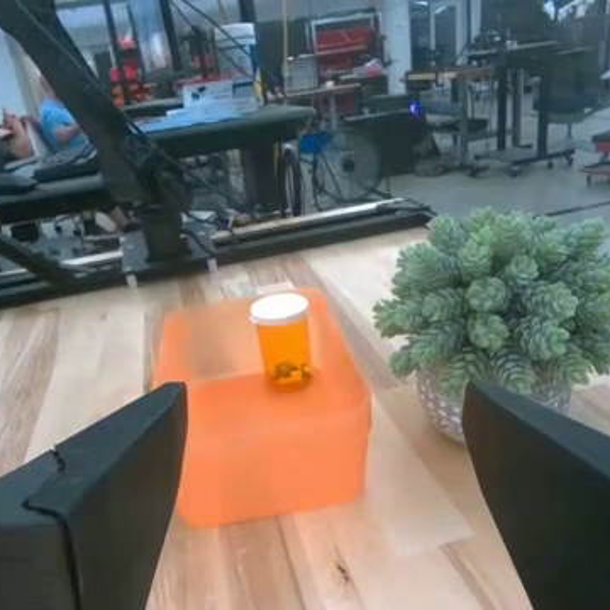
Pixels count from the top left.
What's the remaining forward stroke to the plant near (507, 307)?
I'd say 19 cm.
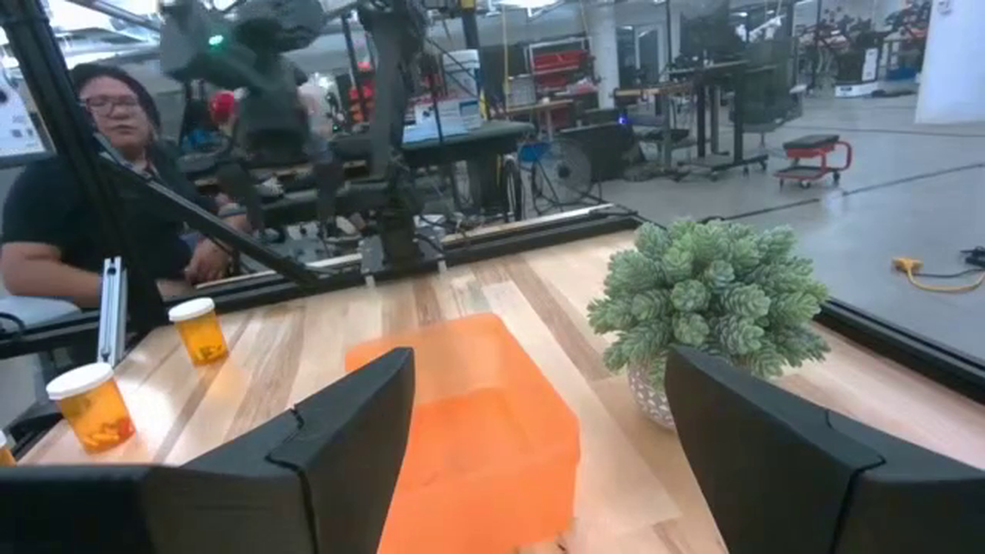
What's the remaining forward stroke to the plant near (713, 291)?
I'd say 19 cm.
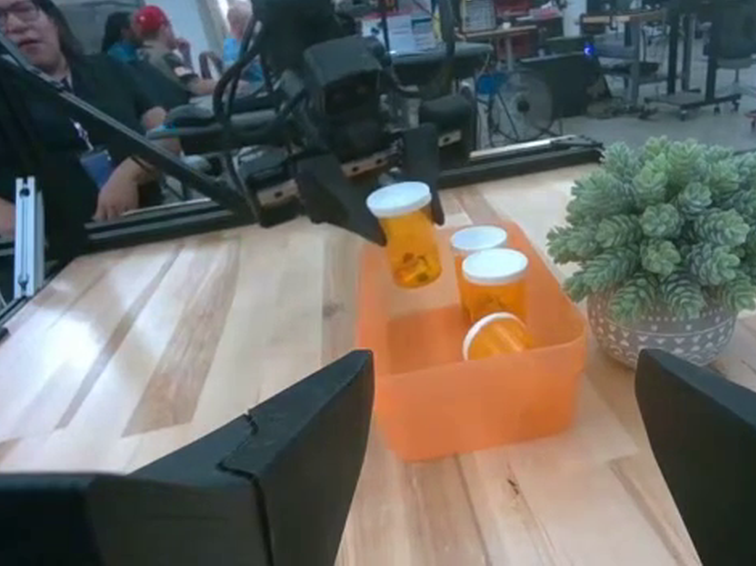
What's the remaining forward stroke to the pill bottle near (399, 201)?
I'd say 25 cm.
